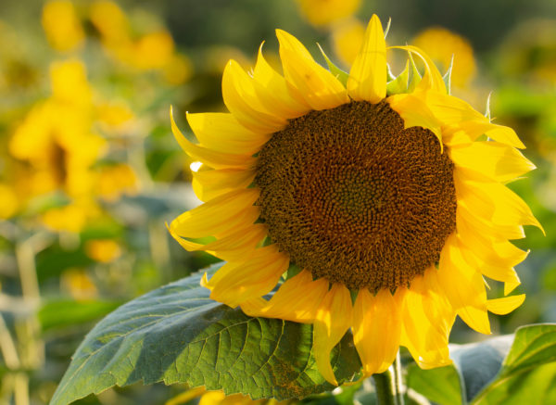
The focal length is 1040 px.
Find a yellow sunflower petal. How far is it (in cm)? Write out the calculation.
Position in the image: (331, 327)
Edge pixels: (322, 375), (339, 284)
Size in the image = sqrt((339 - 322)^2 + (375 - 284)^2) = 93 px
Physical size: about 6.2 cm
Distance = focal length * physical size / size in the image = 1040 * 6.2 / 93 = 69.3 cm
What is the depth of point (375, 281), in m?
0.70
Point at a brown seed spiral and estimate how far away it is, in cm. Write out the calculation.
Position in the image: (357, 195)
Edge pixels: (259, 154), (448, 234)
Size in the image = sqrt((448 - 259)^2 + (234 - 154)^2) = 205 px
Physical size: about 13.6 cm
Distance = focal length * physical size / size in the image = 1040 * 13.6 / 205 = 69.0 cm
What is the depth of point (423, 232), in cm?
68.1
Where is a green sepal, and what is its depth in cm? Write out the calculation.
Position in the image: (335, 69)
Edge pixels: (317, 44), (347, 85)
Size in the image = sqrt((347 - 317)^2 + (85 - 44)^2) = 51 px
Physical size: about 3.3 cm
Distance = focal length * physical size / size in the image = 1040 * 3.3 / 51 = 67.3 cm
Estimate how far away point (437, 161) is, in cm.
67.3
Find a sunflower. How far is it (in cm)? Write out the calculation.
Position in the image: (356, 202)
Edge pixels: (172, 119), (523, 297)
Size in the image = sqrt((523 - 172)^2 + (297 - 119)^2) = 394 px
Physical size: about 26.0 cm
Distance = focal length * physical size / size in the image = 1040 * 26.0 / 394 = 68.6 cm
